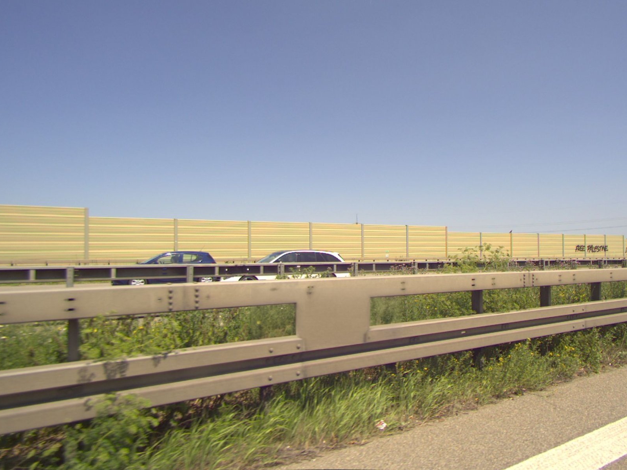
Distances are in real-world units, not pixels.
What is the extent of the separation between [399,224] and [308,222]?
9.23 meters

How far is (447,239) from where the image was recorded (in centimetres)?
3777

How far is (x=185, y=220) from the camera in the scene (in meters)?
26.5

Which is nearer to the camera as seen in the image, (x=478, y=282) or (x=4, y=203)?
(x=478, y=282)

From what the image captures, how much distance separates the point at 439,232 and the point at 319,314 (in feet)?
116

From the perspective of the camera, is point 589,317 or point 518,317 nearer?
point 518,317

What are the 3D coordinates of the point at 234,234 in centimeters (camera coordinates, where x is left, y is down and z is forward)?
(558, -3, 2806)

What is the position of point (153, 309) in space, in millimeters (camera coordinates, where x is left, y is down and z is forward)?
(1083, 486, 2684)

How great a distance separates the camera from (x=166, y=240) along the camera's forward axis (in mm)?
26002

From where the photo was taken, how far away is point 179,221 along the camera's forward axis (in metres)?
26.3

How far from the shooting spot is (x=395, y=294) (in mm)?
3714

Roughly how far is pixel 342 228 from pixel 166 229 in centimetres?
1353

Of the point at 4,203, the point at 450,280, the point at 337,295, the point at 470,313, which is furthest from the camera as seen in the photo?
the point at 4,203

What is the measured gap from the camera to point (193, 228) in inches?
1055

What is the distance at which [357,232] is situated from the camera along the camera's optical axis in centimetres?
3294

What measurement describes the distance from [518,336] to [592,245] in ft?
190

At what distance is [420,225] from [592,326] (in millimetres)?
31539

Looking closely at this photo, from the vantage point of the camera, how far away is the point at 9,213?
22.3 meters

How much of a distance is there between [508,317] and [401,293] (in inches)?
55.1

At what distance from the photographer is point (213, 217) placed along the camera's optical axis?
27.4 m

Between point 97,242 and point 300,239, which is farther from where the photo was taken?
point 300,239

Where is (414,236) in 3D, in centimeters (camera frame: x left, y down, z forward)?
(-960, 12, 3589)

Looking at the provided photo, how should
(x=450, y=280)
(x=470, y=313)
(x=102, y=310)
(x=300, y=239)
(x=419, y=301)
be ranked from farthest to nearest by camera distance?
(x=300, y=239)
(x=419, y=301)
(x=470, y=313)
(x=450, y=280)
(x=102, y=310)
